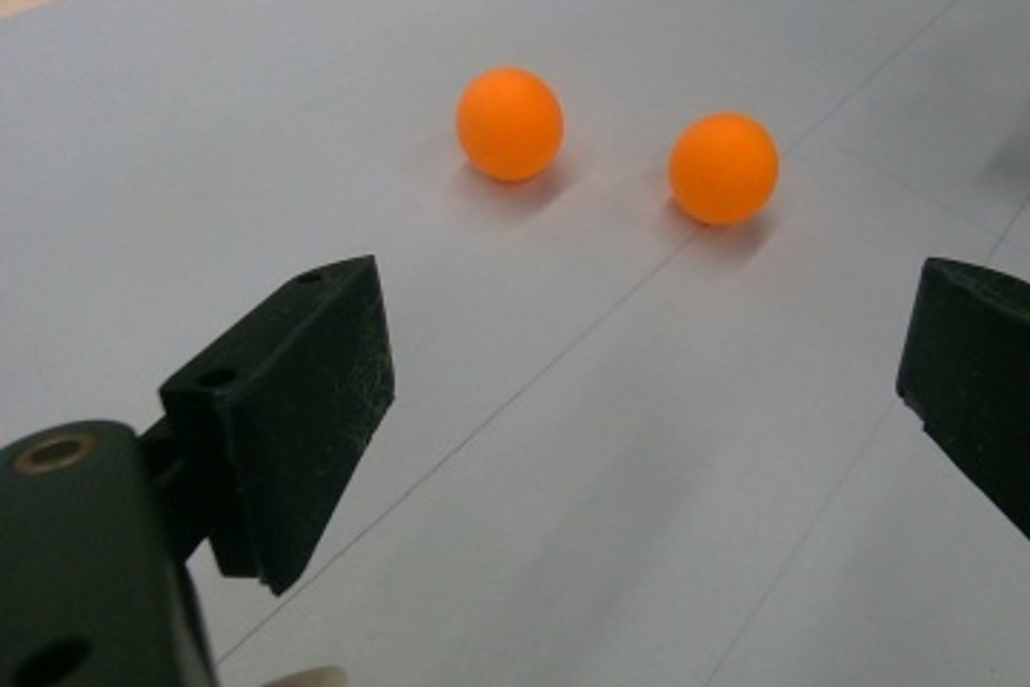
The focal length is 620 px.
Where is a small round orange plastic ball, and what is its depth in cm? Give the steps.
Position in the image: (510, 118)
Endpoints: (510, 70), (510, 178)
Size in pixels = 178 - 70 = 108 px
Real size: about 3.7 cm
Depth = focal length * real size / size in pixels = 620 * 3.7 / 108 = 21.2 cm
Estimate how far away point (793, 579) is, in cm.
17.1
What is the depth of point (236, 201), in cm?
22.5
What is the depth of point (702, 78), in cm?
29.7
